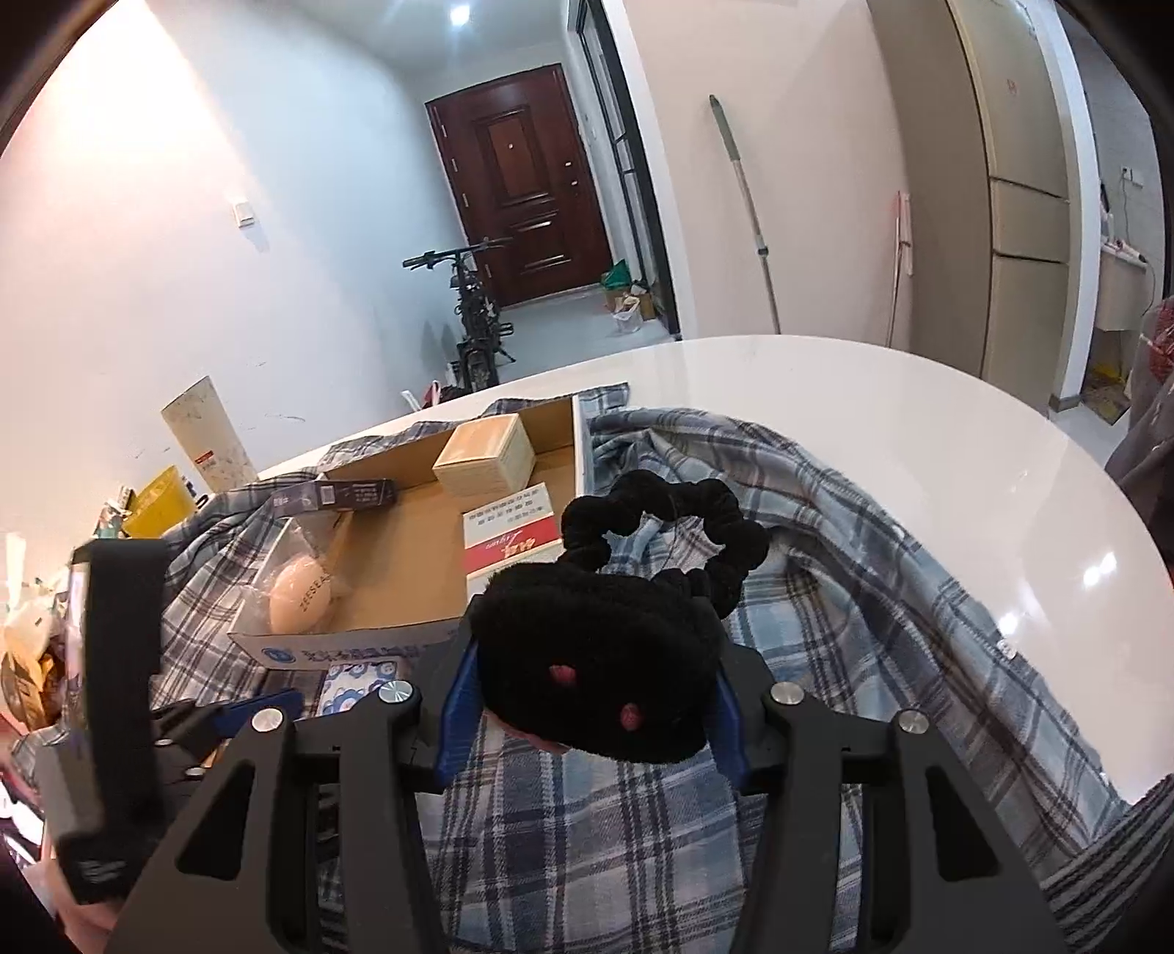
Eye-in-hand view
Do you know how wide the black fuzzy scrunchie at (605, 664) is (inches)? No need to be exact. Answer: 2 inches wide.
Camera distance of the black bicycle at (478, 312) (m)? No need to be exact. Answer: I'd estimate 2.27 metres.
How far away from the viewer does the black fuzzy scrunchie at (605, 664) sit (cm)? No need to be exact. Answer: 9 centimetres or so.
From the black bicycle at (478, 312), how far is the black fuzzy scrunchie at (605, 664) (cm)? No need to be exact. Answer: Looks like 247 centimetres.
